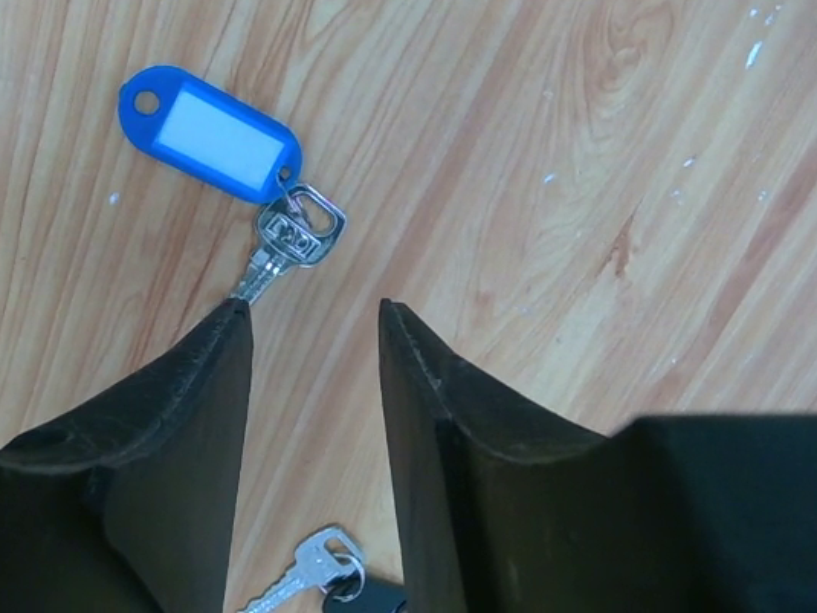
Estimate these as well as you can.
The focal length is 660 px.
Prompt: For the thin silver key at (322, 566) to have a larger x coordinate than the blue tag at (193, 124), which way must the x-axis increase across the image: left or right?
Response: Right.

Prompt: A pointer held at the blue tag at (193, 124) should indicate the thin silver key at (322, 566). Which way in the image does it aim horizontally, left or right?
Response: Right.

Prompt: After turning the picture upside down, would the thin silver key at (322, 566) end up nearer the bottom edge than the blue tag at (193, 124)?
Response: No.

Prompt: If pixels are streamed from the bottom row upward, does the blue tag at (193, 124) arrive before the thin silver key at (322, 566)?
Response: No.

